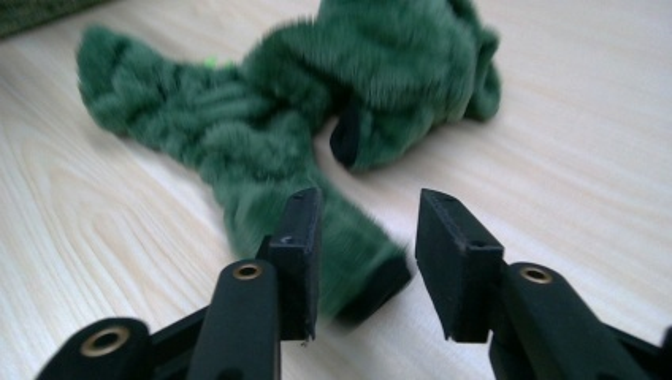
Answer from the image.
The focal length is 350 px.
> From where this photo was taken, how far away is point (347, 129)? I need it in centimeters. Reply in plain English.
The estimated depth of point (347, 129) from the camera is 18.5 cm.
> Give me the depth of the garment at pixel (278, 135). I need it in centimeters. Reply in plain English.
The garment at pixel (278, 135) appears at a camera distance of 18.5 cm.
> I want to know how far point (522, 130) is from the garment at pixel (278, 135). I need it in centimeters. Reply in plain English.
Straight-line distance, point (522, 130) to the garment at pixel (278, 135): 15.3 cm.
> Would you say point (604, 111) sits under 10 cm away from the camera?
no
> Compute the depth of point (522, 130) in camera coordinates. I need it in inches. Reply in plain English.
Point (522, 130) sits 8.6 in from the camera.
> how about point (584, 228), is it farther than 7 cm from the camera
yes
